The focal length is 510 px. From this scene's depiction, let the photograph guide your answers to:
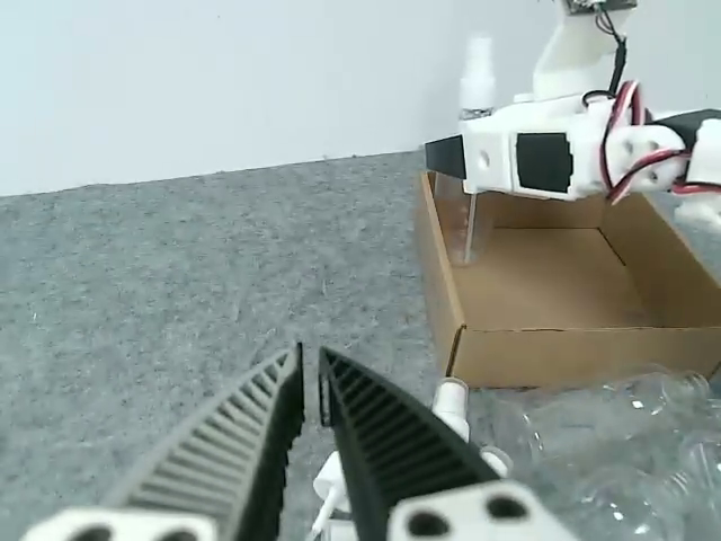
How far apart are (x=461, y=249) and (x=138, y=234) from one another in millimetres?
271

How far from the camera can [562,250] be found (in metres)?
0.445

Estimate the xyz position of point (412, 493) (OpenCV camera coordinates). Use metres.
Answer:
(0.009, 0.036, 0.083)

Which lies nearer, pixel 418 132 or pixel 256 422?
pixel 256 422

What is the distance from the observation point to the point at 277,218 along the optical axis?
17.67 inches

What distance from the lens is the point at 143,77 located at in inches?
18.12

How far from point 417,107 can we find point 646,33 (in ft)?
0.804

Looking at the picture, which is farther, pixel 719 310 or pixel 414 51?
pixel 414 51

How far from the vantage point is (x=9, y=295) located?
0.373m

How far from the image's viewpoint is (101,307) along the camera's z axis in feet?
1.206

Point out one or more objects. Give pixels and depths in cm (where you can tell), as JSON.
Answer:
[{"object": "bottle", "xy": [470, 207]}, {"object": "open cardboard box", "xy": [541, 283], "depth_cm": 41.5}]

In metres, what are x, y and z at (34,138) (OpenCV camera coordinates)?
(-0.303, -0.127, 0.473)

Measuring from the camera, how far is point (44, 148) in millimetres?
480

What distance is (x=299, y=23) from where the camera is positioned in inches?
18.15

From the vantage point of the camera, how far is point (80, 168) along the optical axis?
499mm

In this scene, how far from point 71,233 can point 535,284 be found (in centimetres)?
38.8

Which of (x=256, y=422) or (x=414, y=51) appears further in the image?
(x=414, y=51)

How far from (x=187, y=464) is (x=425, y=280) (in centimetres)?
30.7
